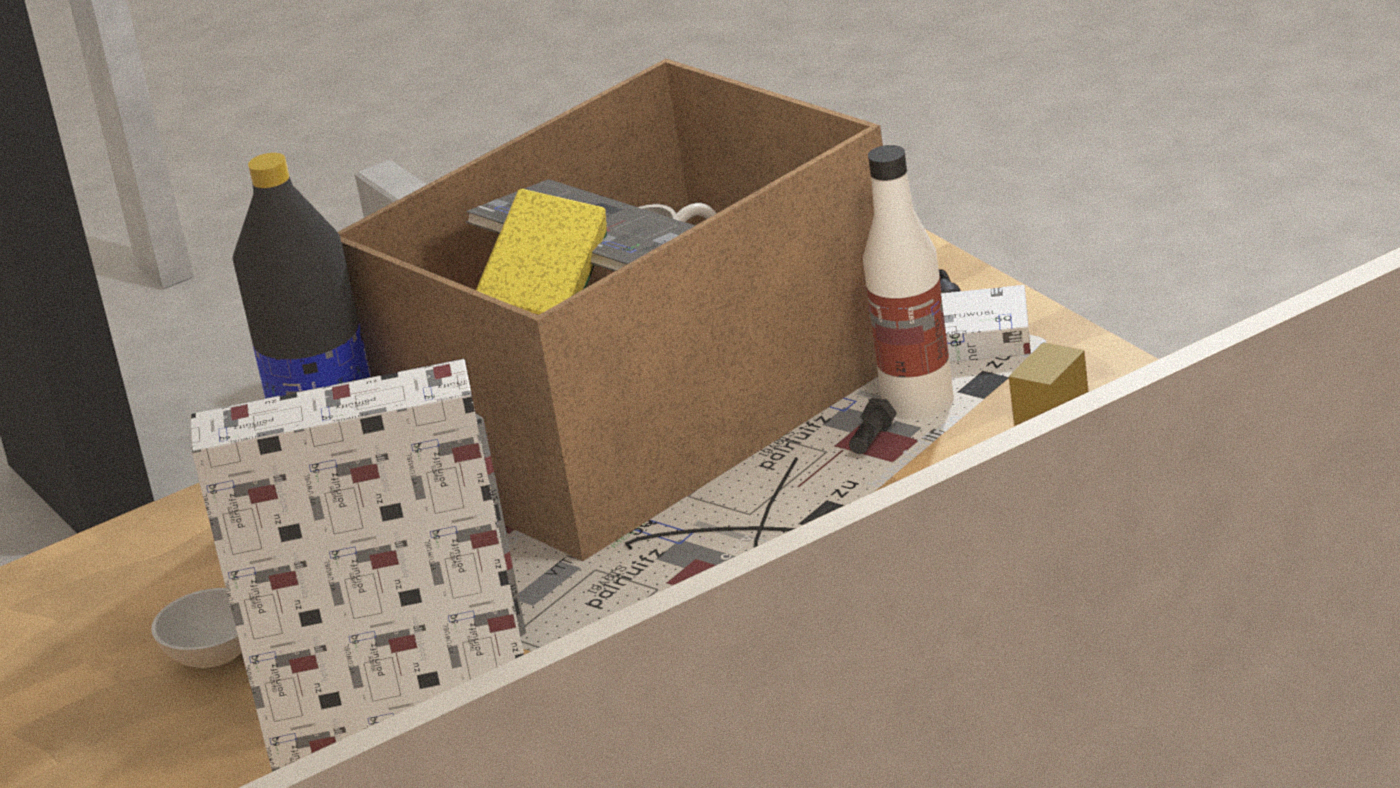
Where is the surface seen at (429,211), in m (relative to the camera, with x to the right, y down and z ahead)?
(-0.224, -0.151, 2.893)

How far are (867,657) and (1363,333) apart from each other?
42.6cm

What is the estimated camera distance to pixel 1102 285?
450.2 centimetres

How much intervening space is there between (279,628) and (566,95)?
2875 mm

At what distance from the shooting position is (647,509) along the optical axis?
2801 millimetres

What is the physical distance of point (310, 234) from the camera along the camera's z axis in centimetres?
276.7

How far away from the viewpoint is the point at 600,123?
9.844 feet

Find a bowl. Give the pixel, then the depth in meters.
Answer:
(198, 629), 2.745 meters

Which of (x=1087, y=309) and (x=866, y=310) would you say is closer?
(x=866, y=310)

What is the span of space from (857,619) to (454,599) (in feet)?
1.157

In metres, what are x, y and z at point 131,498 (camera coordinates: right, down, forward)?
(-0.697, 0.128, 4.282)

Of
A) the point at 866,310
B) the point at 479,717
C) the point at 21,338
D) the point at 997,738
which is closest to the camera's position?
the point at 479,717

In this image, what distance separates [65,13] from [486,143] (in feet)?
3.393

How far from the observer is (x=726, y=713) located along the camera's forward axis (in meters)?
2.192

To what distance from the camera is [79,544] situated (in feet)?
9.518

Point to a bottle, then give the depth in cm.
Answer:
(905, 296), 282.5 cm

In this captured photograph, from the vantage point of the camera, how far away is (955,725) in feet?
7.559

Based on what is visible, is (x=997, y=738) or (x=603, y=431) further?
(x=603, y=431)

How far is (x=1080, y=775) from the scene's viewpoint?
2.386 meters
